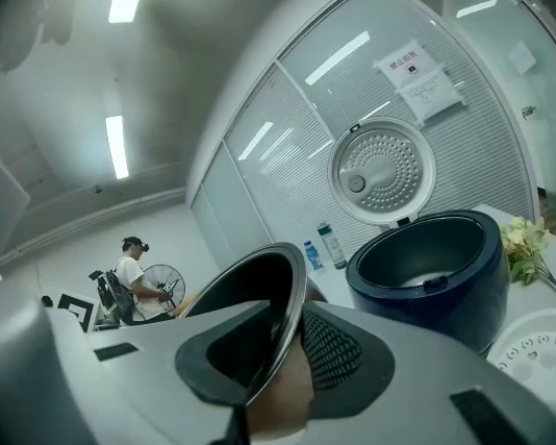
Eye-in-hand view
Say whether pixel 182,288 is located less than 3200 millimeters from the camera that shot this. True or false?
true
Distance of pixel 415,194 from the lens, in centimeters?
29.6
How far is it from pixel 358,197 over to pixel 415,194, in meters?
0.144
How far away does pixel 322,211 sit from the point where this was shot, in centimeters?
125.0
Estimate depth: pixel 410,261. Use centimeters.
29.7
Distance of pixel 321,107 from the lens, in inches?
38.0
